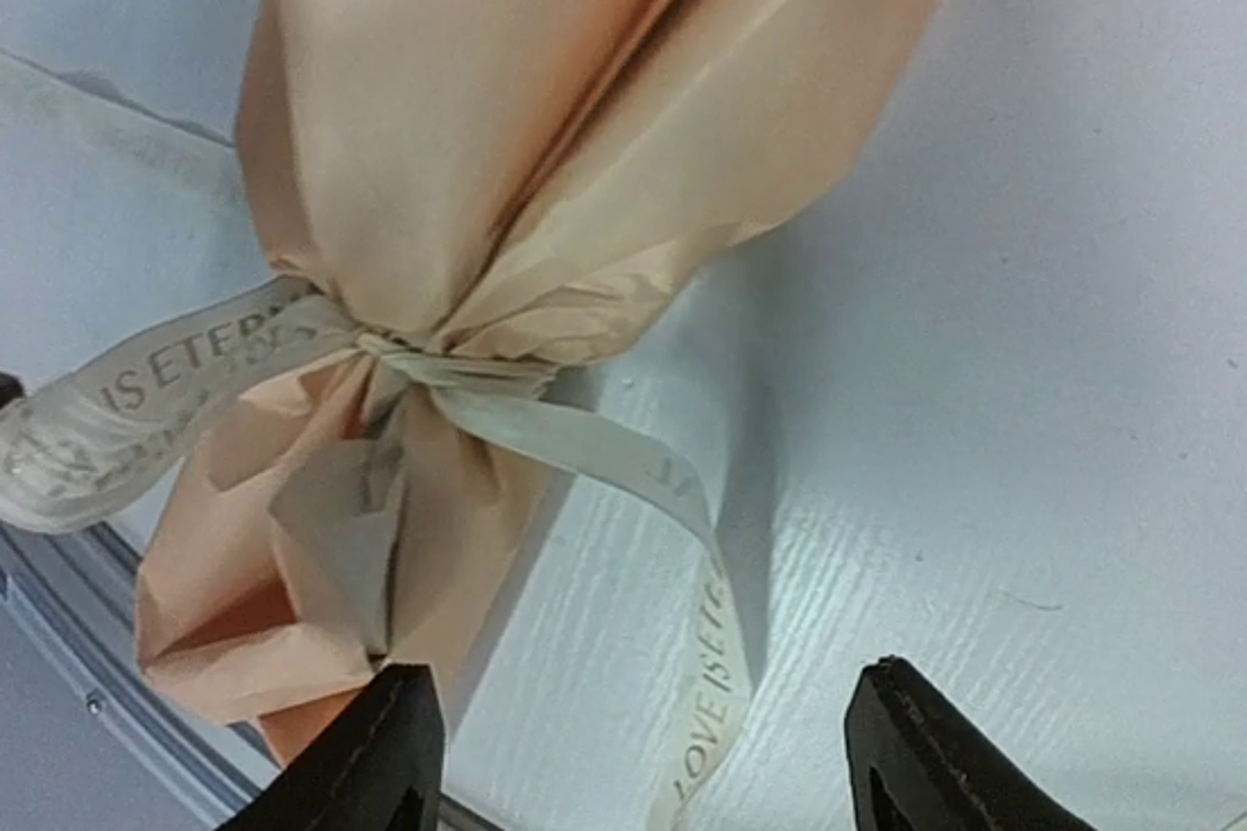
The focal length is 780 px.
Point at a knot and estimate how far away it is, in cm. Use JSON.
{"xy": [444, 372], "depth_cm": 14.9}
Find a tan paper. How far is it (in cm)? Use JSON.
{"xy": [591, 16], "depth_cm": 12.4}
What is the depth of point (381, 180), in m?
0.13
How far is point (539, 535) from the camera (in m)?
0.20
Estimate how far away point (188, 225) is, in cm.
24.5
